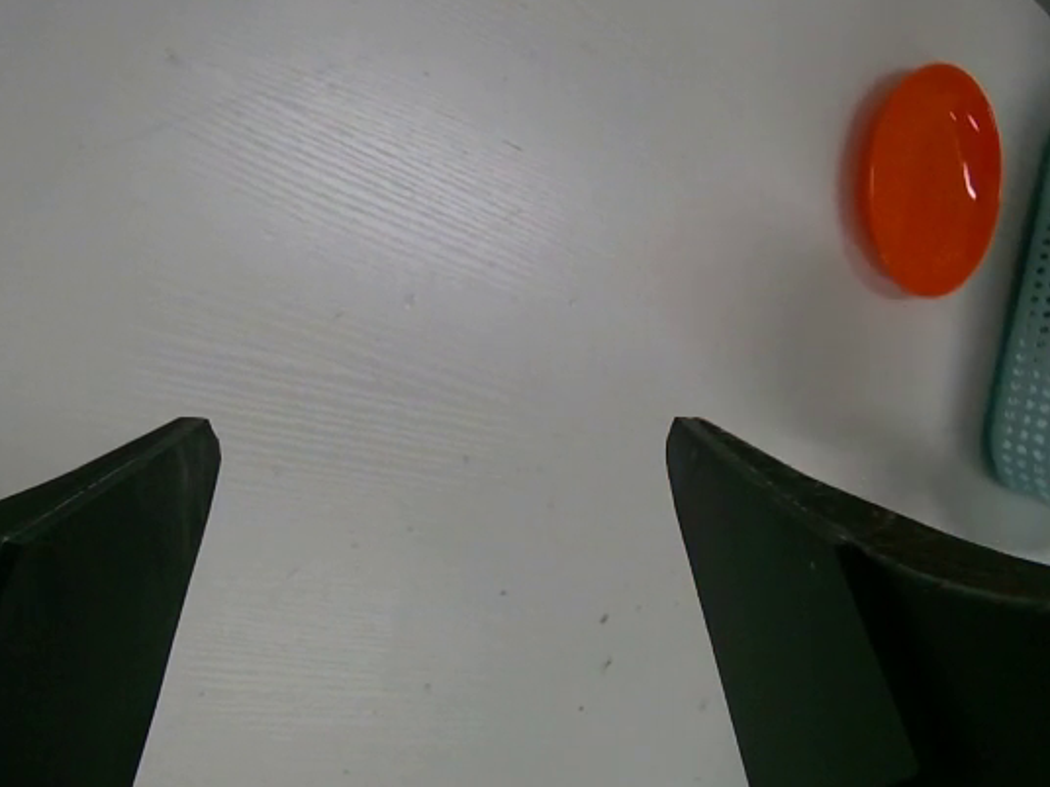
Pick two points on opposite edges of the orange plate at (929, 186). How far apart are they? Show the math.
Physical span ≈ 14.7 cm
Edges: (914, 292), (950, 65)
Span in pixels = √((950 − 914)² + (292 − 65)²) = 230 px
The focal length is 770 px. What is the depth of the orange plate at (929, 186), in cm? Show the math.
Depth = focal length × physical span / span in pixels = 770 × 14.7 / 230 = 49.2 cm
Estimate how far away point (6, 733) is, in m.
0.084
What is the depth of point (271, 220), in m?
0.299
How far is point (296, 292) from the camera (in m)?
0.307
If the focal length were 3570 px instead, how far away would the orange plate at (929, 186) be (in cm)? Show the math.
Depth = focal length × physical span / span in pixels = 3570 × 14.7 / 230 = 228.2 cm
